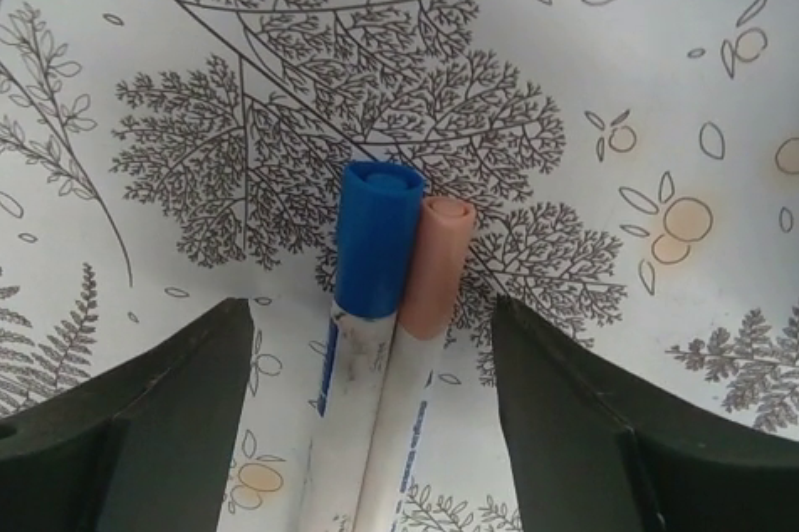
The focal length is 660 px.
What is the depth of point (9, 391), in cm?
18.0
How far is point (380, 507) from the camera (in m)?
0.18
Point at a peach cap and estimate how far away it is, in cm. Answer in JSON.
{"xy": [449, 219], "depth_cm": 13.5}
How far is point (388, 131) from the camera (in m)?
0.14
